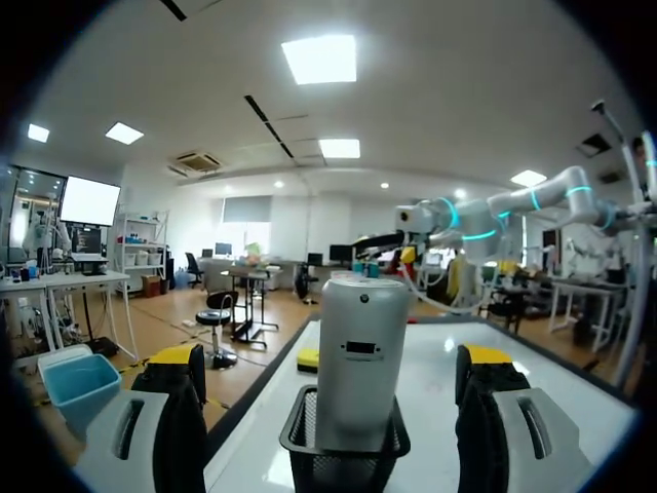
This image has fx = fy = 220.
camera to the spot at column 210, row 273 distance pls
From the lens, the spot at column 210, row 273 is about 4.01 metres away.
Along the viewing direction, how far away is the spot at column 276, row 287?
The spot at column 276, row 287 appears at a camera distance of 5.20 metres.
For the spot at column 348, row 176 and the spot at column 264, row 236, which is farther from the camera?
Of the spot at column 348, row 176 and the spot at column 264, row 236, the one farther from the camera is the spot at column 264, row 236.
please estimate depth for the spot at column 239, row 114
The spot at column 239, row 114 has a depth from the camera of 2.11 metres.
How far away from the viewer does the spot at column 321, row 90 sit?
The camera depth at the spot at column 321, row 90 is 1.80 metres.
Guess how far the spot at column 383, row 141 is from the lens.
The image puts the spot at column 383, row 141 at a depth of 2.82 metres.
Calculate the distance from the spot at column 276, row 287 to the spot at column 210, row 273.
The actual distance between the spot at column 276, row 287 and the spot at column 210, row 273 is close to 1.70 metres.
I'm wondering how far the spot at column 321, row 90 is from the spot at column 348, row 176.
The vector from the spot at column 348, row 176 to the spot at column 321, row 90 has a length of 2.32 metres.
